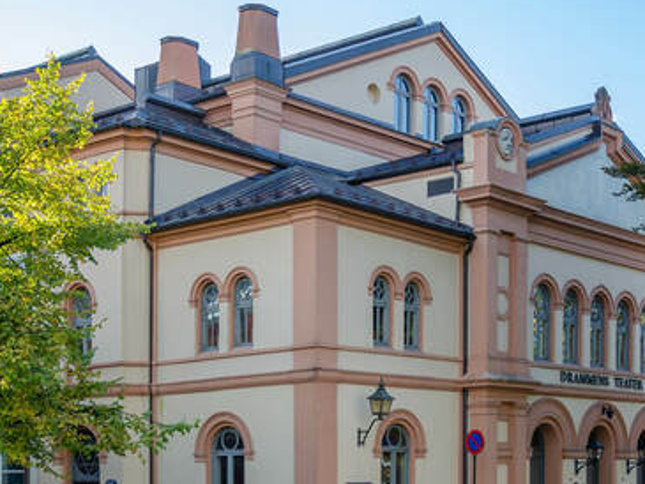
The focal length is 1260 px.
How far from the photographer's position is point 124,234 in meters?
21.0

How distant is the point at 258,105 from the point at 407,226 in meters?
6.03

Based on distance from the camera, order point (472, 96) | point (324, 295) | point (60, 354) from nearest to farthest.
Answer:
point (60, 354), point (324, 295), point (472, 96)

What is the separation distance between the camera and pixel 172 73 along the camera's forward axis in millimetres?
33459

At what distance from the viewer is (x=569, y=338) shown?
30.7m

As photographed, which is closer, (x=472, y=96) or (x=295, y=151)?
(x=295, y=151)

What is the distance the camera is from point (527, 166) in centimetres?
2907

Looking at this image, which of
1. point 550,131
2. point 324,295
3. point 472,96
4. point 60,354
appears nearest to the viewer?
point 60,354

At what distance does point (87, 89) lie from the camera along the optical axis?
39.6m

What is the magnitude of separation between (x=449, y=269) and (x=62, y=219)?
392 inches

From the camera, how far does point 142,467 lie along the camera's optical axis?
26.7m

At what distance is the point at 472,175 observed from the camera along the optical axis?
90.8 feet

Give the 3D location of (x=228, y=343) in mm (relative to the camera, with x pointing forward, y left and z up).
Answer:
(25936, 1914, -2081)

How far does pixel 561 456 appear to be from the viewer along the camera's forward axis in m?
29.6

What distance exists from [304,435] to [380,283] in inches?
151

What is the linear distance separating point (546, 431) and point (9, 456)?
14.4 m

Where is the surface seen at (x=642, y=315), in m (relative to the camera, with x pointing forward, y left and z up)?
(33.08, -8.48, -1.94)

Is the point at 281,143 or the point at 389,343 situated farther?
the point at 281,143

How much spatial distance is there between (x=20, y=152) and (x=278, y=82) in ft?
38.3

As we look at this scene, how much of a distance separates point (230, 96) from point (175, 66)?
319 centimetres

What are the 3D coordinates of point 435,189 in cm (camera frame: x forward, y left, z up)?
(2842, -255, 118)

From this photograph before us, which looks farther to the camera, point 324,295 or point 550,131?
point 550,131

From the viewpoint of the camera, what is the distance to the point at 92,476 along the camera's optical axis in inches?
1088
